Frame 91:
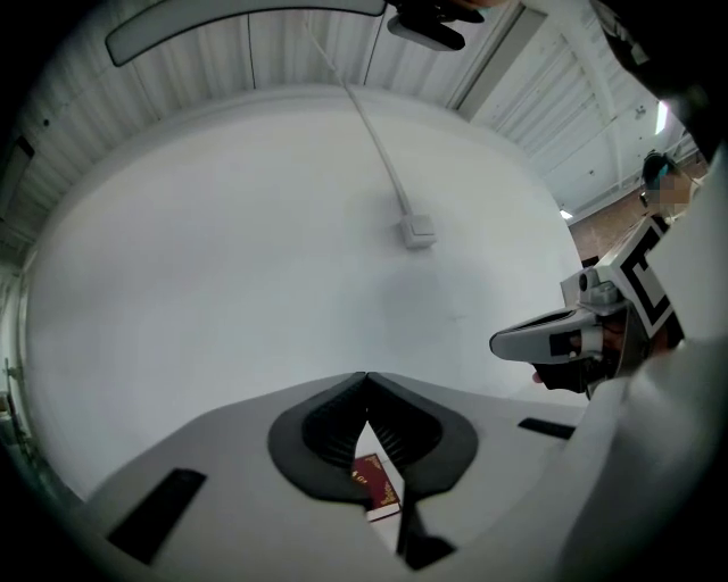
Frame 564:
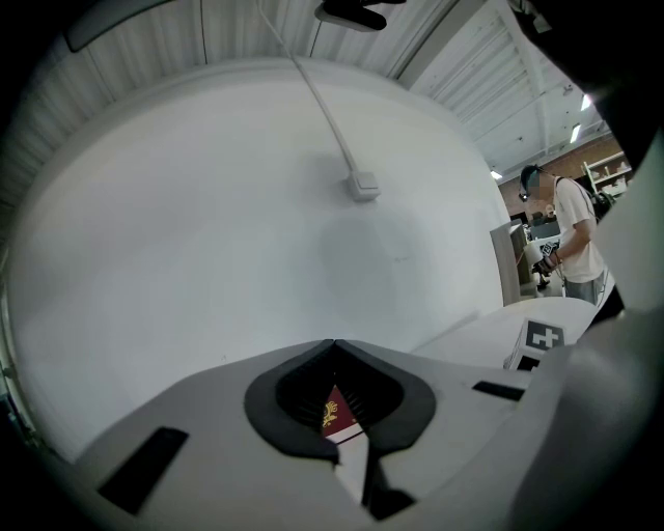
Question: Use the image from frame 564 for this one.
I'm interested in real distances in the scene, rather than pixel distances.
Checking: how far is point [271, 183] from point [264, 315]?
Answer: 35.8 cm

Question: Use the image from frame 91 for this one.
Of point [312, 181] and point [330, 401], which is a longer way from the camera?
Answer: point [312, 181]

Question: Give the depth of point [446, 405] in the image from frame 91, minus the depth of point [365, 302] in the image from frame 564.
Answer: -37.7 cm

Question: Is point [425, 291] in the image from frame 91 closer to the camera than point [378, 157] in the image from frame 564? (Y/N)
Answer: Y

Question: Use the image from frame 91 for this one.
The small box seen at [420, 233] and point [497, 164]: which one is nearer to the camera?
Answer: the small box seen at [420, 233]

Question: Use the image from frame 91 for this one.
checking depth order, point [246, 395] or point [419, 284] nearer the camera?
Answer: point [246, 395]

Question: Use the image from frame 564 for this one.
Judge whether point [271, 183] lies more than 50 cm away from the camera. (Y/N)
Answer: N

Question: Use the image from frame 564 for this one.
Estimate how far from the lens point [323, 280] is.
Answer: 40.9 cm

